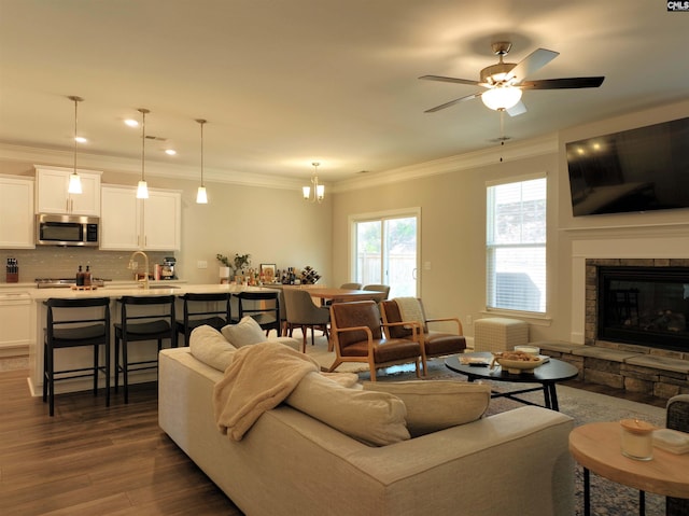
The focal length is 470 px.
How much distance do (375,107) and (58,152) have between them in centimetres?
470

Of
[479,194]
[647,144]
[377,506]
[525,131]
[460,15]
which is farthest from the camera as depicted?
[479,194]

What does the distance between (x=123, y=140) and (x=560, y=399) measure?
227 inches

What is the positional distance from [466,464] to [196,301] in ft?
12.2

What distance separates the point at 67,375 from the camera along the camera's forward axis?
441 cm

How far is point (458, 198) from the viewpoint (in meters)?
6.89

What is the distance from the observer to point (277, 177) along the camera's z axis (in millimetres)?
8523

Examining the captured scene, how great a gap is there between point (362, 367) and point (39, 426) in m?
3.07

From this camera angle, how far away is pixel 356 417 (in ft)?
5.43

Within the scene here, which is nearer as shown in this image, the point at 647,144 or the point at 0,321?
the point at 647,144

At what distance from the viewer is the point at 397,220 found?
802cm

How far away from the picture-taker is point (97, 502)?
2.46 metres

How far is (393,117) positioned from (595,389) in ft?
11.1

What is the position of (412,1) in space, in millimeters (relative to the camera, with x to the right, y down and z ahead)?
(396, -1485, 2729)

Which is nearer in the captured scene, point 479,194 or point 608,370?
point 608,370

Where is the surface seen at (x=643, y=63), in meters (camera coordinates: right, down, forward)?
(2.28, -1.49, 3.59)

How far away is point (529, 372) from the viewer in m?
3.33

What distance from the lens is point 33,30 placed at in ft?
10.3

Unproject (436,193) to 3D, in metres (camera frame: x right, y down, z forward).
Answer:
(1.41, -0.99, 7.21)

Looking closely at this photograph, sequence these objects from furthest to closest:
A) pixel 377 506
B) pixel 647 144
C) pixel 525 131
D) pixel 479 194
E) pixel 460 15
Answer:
pixel 479 194 > pixel 525 131 > pixel 647 144 > pixel 460 15 > pixel 377 506

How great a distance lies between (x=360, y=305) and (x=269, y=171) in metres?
3.90

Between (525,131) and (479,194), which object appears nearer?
(525,131)

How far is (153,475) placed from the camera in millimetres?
2760
